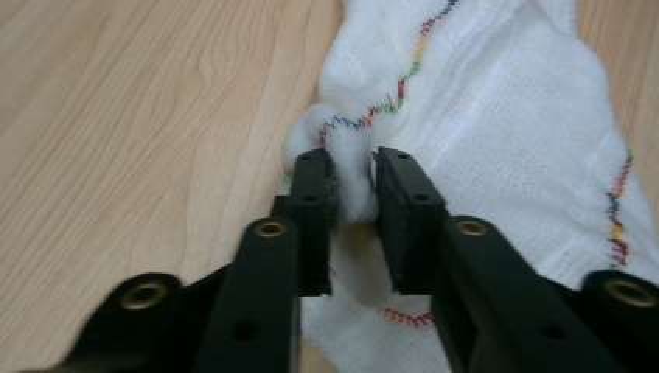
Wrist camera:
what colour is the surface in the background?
light tan, like pale wood
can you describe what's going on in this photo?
a black two-fingered gripper is pinching a bunched-up part of a white cloth with multicoloured zigzag stitching along its edges. the cloth is lying on a light wood-grain surface.
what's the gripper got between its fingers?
a fold of white cloth
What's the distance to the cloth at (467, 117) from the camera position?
In this image, the depth of the cloth at (467, 117) is roughly 0.125 m.
